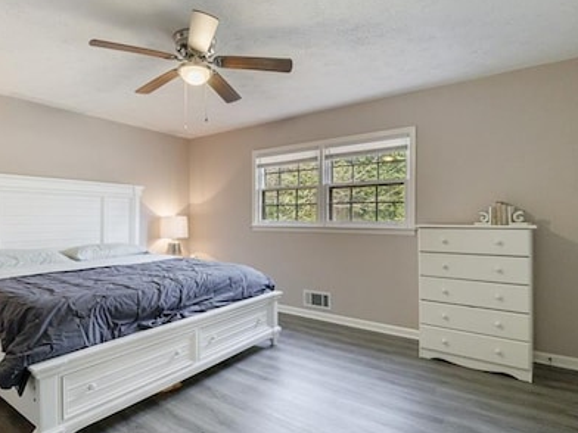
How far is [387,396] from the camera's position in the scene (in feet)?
8.28

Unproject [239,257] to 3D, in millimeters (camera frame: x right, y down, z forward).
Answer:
(-725, 576, 4993)

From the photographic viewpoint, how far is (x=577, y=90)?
314 centimetres

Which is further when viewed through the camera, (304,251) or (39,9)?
(304,251)

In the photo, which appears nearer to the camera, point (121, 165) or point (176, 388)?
point (176, 388)

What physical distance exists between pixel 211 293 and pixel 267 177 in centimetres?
238

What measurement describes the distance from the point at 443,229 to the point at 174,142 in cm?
389

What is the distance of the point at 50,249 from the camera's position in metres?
3.56

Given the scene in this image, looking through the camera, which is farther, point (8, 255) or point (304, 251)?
point (304, 251)

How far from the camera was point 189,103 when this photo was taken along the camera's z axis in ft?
12.8

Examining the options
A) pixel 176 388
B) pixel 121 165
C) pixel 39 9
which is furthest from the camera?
pixel 121 165

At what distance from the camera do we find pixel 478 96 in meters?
3.51

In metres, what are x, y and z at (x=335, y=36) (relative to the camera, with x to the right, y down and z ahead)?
(0.31, -1.27, 2.60)

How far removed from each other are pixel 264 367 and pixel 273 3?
263 cm

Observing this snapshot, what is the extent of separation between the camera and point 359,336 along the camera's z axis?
3.76 metres

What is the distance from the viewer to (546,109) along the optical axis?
10.6 ft

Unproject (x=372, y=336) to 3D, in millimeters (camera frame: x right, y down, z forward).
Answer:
(825, 1239, 3778)

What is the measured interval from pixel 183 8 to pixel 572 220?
3328 millimetres

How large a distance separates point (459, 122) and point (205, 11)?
101 inches

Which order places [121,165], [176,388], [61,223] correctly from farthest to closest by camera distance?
1. [121,165]
2. [61,223]
3. [176,388]

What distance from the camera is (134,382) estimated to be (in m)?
2.15

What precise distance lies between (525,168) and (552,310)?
3.93 feet

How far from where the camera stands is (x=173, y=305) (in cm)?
243
